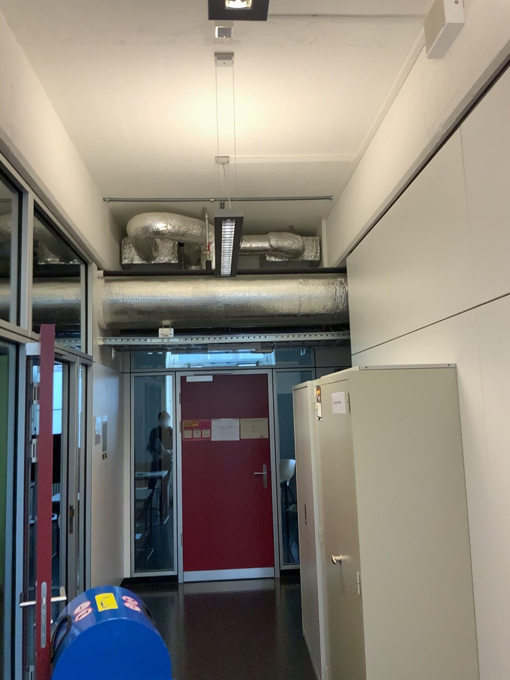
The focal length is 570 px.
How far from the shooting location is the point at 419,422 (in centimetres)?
260

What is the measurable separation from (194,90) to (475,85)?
159 cm

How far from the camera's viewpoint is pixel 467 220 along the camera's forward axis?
8.11ft

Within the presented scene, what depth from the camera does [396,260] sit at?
3.50 metres

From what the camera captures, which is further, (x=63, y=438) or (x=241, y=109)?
(x=63, y=438)

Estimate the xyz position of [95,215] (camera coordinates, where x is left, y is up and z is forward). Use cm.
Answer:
(127, 94, 455)

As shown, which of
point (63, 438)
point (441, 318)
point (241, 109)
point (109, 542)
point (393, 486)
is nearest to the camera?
point (393, 486)

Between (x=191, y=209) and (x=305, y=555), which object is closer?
(x=305, y=555)

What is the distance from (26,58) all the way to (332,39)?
1550mm

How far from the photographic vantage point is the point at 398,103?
3262mm

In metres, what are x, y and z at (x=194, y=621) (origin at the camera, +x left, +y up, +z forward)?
(0.49, -2.34, 4.59)

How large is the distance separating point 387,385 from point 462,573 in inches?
34.9

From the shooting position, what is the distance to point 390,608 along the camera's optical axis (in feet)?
8.14

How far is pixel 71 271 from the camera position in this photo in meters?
4.85

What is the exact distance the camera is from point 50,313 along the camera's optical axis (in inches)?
184

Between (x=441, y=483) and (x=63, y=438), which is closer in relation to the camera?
(x=441, y=483)

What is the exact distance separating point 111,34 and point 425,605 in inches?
120

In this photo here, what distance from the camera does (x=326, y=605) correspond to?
9.58 feet

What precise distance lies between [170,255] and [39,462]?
292 centimetres

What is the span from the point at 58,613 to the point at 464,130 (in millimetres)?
2545

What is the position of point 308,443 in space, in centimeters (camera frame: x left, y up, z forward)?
(-39, -80, 408)

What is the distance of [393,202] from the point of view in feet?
11.4

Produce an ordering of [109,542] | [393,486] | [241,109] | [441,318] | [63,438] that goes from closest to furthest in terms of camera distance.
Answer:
[393,486] < [441,318] < [241,109] < [63,438] < [109,542]
